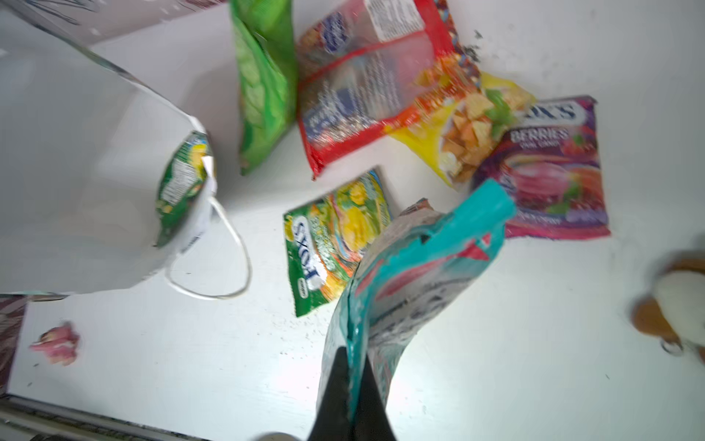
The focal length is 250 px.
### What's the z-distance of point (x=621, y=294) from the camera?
roughly 25.0 cm

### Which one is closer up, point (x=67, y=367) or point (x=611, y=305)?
point (x=611, y=305)

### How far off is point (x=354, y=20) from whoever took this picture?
roughly 32.8 cm

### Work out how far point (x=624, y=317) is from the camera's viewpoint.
roughly 24.6 cm

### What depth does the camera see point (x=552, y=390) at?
roughly 25.0 cm

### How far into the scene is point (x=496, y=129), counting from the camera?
roughly 26.7 cm

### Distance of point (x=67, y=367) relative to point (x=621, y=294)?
roughly 80.3 cm

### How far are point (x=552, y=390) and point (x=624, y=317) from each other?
roughly 9.9 cm

